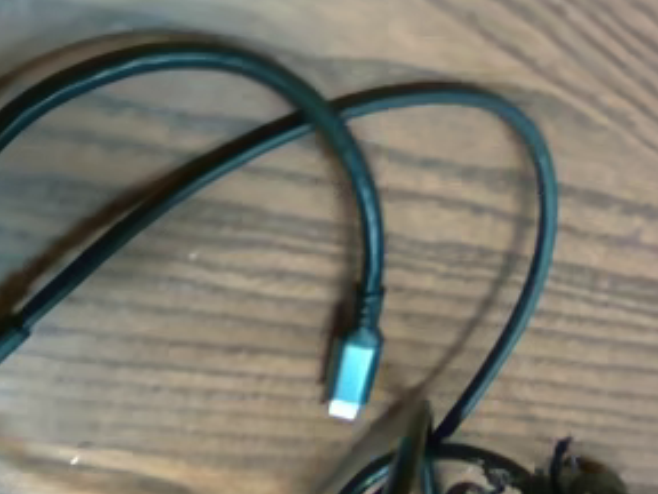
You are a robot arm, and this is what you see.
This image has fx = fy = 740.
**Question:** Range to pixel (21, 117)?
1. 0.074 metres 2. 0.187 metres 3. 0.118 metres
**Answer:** 3

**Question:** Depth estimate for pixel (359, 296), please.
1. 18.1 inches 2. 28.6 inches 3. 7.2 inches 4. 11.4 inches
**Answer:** 3

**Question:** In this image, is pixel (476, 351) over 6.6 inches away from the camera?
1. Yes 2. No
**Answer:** 1

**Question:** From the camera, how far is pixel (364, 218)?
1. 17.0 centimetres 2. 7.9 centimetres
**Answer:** 1

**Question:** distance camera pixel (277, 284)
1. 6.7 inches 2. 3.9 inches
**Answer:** 1

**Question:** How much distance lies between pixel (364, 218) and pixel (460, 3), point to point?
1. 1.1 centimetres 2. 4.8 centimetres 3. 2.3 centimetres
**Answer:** 2

